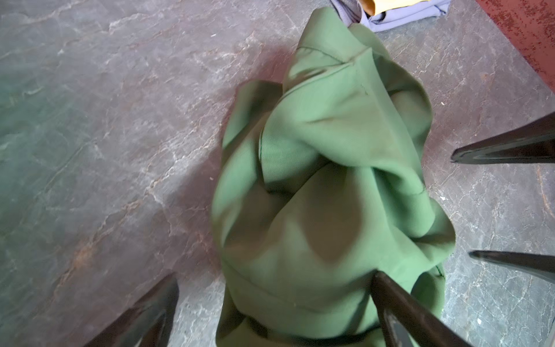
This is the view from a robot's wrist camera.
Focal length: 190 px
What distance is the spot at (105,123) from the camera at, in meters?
0.177 m
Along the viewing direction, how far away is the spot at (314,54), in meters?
0.140 m
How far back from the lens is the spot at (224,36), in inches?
9.1 in
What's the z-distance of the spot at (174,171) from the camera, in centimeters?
18.0 cm
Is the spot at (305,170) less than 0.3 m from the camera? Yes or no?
yes
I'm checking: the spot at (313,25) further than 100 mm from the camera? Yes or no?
yes
